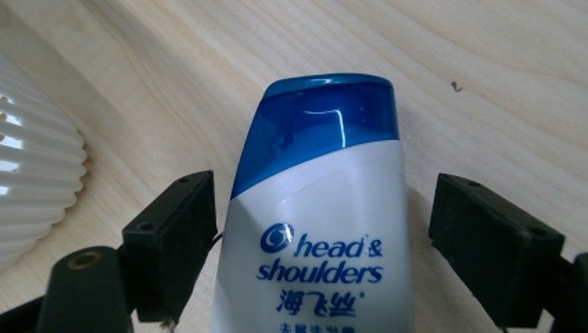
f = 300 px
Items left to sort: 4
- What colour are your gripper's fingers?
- They are black.
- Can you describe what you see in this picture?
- I see a bottle standing or lying between my two black gripper fingers, with a ribbed, pale object at the left edge of the view.
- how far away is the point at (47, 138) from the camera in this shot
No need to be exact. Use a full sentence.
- From the lens, the point at (47, 138) is about 4 inches away.
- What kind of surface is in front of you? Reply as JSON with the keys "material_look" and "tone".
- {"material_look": "wood grain", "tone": "light"}
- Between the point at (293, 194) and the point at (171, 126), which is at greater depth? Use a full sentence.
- For the point at (293, 194) versus the point at (171, 126), the deeper object is the point at (171, 126).
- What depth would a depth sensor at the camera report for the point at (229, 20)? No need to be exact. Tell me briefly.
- The depth of the point at (229, 20) is 5 inches.
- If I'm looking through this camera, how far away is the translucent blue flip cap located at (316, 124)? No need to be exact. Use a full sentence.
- Relative to the camera, the translucent blue flip cap located at (316, 124) sits at a depth of 3 inches.
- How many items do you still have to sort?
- I still have 4 items to sort.
